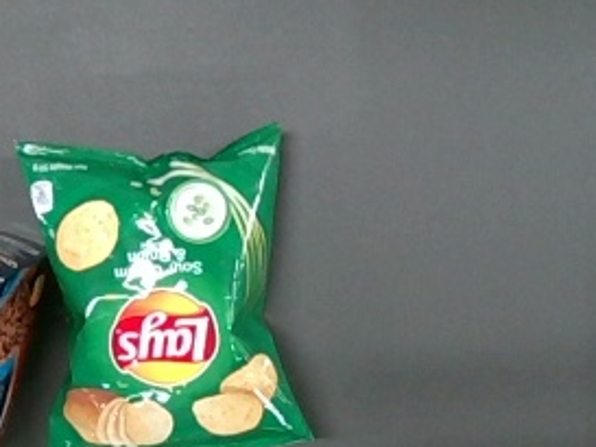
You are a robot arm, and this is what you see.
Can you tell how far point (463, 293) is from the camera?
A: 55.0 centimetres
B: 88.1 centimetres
A
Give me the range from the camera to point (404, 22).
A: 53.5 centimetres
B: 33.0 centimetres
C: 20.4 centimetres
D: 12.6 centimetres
A
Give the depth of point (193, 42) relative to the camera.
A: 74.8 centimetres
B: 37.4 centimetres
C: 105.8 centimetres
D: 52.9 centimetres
D
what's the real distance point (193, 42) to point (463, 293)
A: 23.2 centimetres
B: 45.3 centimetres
A
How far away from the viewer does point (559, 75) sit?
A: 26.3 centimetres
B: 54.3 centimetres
B
